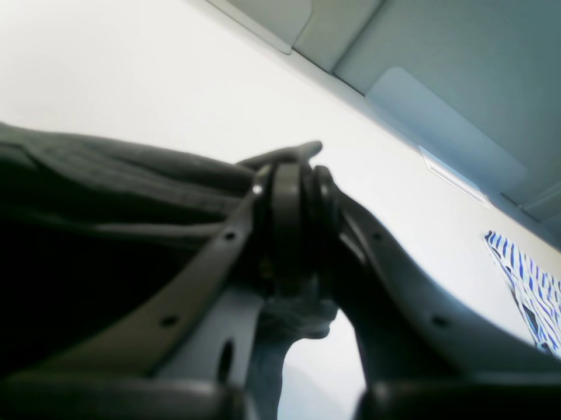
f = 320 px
The camera sees the point at (228, 111) at a depth of 41.9 centimetres.
A string stretched from the point at (376, 119) to the point at (228, 111) would measure 44.6 centimetres.
The camera is separated from the point at (430, 289) by 6.2 centimetres.
From the point at (419, 54) to the point at (447, 322) it is 79.8 centimetres.
distance from the point at (430, 289) to the point at (495, 41) is roughly 83.6 centimetres
Of the point at (477, 286) and the point at (495, 41), nearest the camera position is the point at (477, 286).
In camera coordinates, the point at (447, 322) has a depth of 5.4 centimetres.
In camera coordinates, the point at (376, 119) has a depth of 74.5 centimetres.
